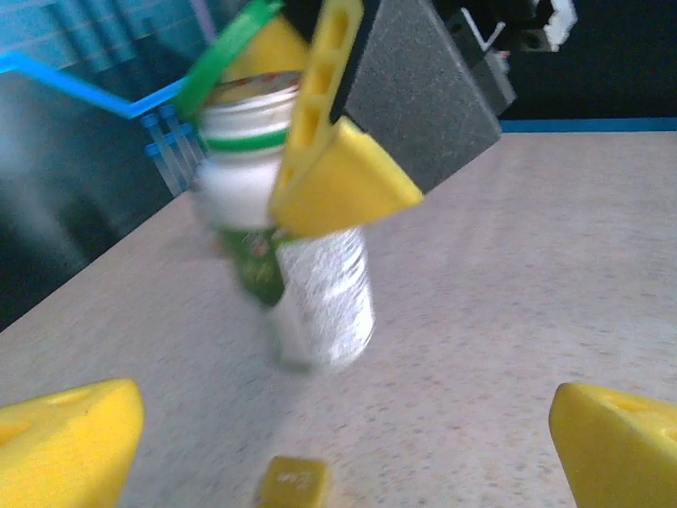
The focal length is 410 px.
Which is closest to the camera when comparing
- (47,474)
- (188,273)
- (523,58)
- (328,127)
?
(47,474)

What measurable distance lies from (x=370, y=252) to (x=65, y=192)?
1.363 feet

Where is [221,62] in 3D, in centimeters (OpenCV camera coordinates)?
(-3.0, -4.9, 10.6)

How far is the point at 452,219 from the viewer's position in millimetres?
470

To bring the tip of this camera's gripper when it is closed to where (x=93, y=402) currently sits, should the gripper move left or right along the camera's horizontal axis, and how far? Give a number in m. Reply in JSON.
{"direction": "left", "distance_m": 0.048}

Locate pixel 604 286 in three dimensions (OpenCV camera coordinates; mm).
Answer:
(226, 28, 346)

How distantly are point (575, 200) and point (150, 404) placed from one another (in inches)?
18.57

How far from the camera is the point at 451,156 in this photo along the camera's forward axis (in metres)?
0.111

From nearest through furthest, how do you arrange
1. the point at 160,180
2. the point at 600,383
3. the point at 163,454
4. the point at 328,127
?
1. the point at 328,127
2. the point at 600,383
3. the point at 163,454
4. the point at 160,180

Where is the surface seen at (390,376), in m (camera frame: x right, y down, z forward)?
(0.042, 0.097, 0.327)

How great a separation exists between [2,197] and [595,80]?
2.556ft

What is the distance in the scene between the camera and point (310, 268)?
0.431 feet

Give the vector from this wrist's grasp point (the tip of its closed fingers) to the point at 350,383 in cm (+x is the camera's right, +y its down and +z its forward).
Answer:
(0.8, 7.0, 23.7)

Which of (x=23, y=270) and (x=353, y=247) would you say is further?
(x=23, y=270)

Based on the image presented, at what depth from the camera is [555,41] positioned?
0.411 ft

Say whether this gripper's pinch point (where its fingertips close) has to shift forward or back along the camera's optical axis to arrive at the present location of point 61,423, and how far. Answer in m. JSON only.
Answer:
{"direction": "back", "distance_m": 0.023}

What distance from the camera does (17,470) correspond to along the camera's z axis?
6.1 cm

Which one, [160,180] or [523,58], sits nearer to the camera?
[523,58]

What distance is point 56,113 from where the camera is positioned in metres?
0.522

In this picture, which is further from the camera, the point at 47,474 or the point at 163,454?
the point at 163,454

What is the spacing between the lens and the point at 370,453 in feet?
0.925

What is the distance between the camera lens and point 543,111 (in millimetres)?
622

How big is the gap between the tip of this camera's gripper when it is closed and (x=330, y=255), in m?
0.051

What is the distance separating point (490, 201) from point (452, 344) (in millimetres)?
215

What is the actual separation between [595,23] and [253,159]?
1.997 feet

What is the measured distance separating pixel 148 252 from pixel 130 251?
0.117 feet

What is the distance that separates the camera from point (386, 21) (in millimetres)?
91
